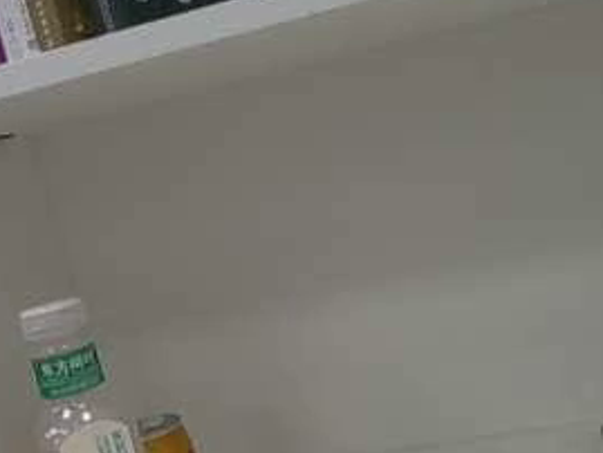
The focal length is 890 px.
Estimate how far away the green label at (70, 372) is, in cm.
51.8
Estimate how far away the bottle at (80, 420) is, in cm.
52.9
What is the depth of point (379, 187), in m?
0.686
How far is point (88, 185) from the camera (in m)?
0.728
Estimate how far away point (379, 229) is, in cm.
69.3
